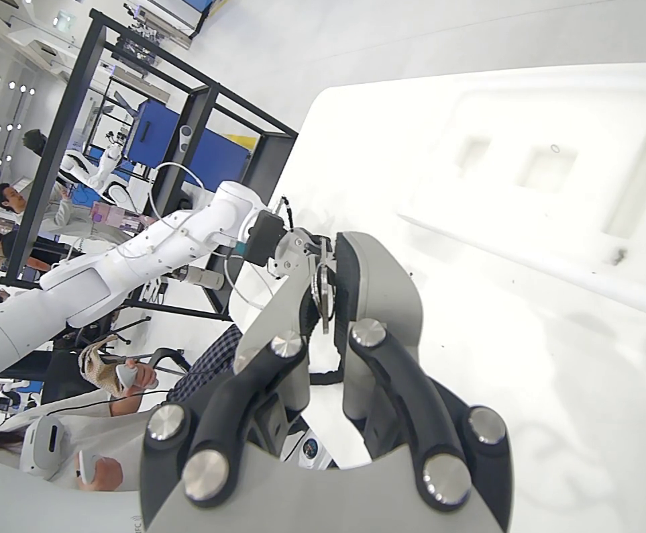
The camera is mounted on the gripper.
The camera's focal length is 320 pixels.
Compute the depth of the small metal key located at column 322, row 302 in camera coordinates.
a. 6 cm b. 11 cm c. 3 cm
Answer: b
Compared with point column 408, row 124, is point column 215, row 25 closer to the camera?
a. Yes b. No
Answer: b
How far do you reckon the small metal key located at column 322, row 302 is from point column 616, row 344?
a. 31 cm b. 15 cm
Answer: a
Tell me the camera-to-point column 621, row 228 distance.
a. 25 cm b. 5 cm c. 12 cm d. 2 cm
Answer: a
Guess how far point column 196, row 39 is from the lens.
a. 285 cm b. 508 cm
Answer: b
